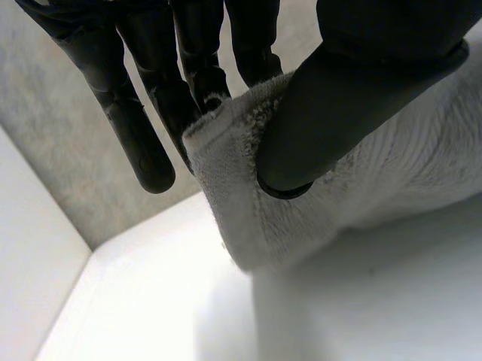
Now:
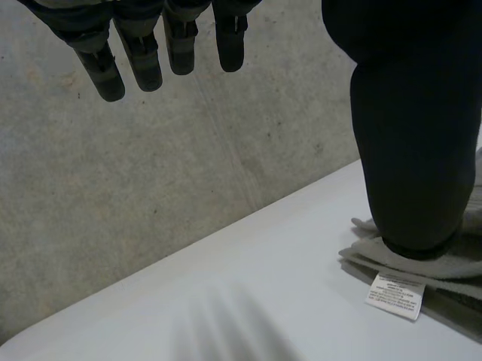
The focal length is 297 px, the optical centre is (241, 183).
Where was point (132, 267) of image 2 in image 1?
[186, 193]
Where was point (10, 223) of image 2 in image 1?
[86, 157]
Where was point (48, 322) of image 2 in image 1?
[125, 235]
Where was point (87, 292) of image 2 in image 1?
[151, 213]
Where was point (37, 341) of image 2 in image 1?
[124, 247]
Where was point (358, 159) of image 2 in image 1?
hidden
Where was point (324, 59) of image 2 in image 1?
out of view
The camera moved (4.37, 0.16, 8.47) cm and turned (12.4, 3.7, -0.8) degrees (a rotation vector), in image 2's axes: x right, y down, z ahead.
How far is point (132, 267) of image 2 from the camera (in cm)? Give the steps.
Match in image 1: (186, 193)
Lens distortion: small
With the camera's turn undone = (186, 193) rotated by (-12.4, -3.7, 0.8) degrees = (163, 259)
Disparity in x = 163 - 132 = 31 px
Pixels from centre = 163 - 241 = -78 px
Depth = (focal length * move right - pixels from centre * move ahead) / disparity = (297 * 4.37 - (-78) * 8.47) / 31 = (1297.89 - (-660.66)) / 31 = 1958.55 / 31 = 63.2 cm
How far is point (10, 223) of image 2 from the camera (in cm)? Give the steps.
Match in image 1: (86, 157)
Lens distortion: small
With the camera's turn undone = (86, 157) rotated by (-12.4, -3.7, 0.8) degrees = (60, 219)
Disparity in x = 60 - 10 = 50 px
Pixels from centre = 60 - 241 = -181 px
Depth = (focal length * move right - pixels from centre * move ahead) / disparity = (297 * 4.37 - (-181) * 8.47) / 50 = (1297.89 - (-1533.07)) / 50 = 2830.96 / 50 = 56.6 cm
